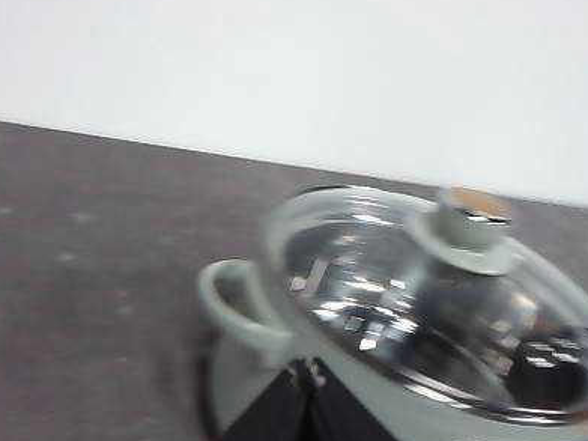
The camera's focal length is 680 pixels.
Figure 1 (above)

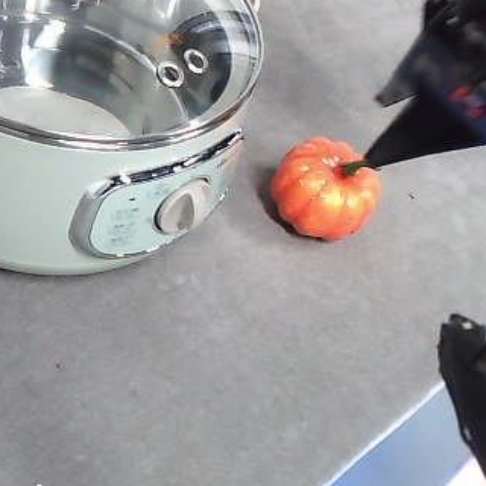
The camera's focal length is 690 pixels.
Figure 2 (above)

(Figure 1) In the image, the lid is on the right.
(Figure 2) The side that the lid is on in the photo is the left.
